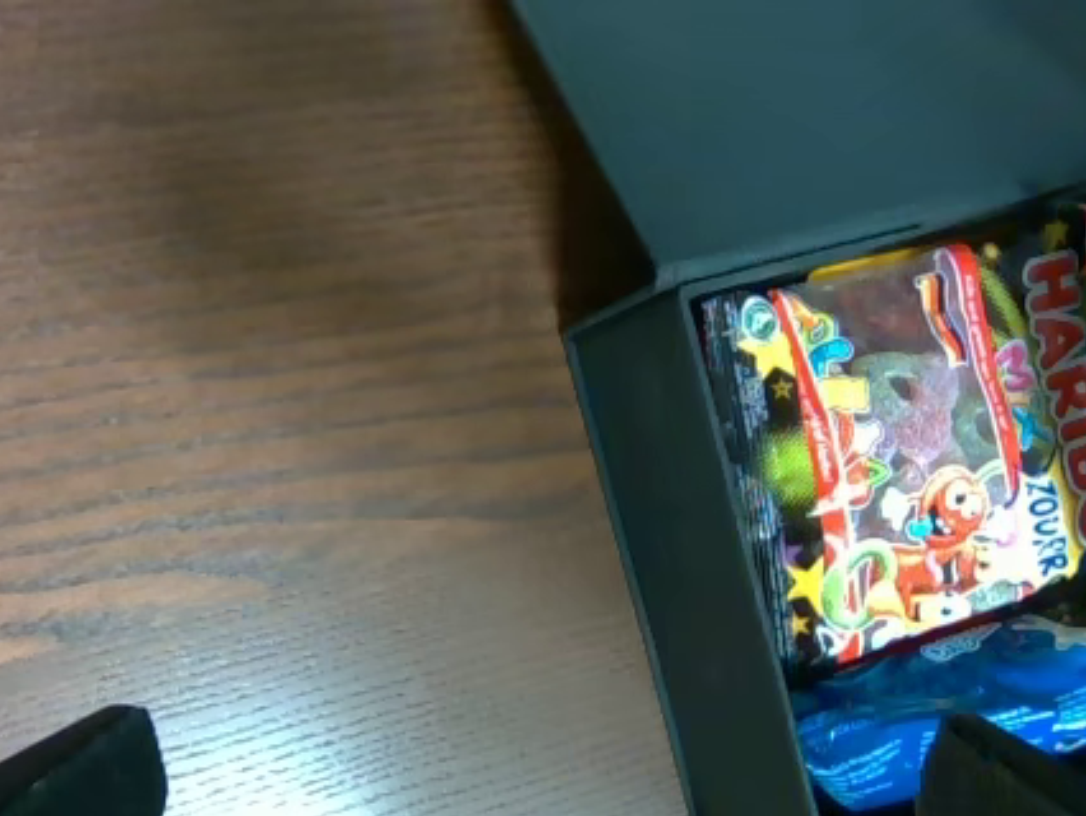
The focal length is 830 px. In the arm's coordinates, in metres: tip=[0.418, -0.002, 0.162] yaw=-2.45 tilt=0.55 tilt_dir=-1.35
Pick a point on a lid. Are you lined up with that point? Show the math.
Lid: at (801, 126)
Spot straight below the gripper: (380, 582)
Gap right in the image ≈ 0.105 m
Gap up in the image ≈ 0.131 m
Image right, in the arm's axes = (cos(yaw), sin(yaw)) = (cos(-2.45), sin(-2.45)) = (-0.770, -0.638)
Image up, in the arm's axes = (-sin(yaw), cos(yaw)) = (0.638, -0.770)
Move = gap right · image right + gap up · image up = 0.105 · (-0.770, -0.638) + 0.131 · (0.638, -0.770) = (0.003, -0.168) m
New position = tip + move = (0.418, -0.002) + (0.003, -0.168) = (0.421, -0.170) m
Length of the move = √(0.003² + (-0.168)²) = 0.168 m
Lined up (within 0.02 m)? 0.168 ≥ 0.02, so no
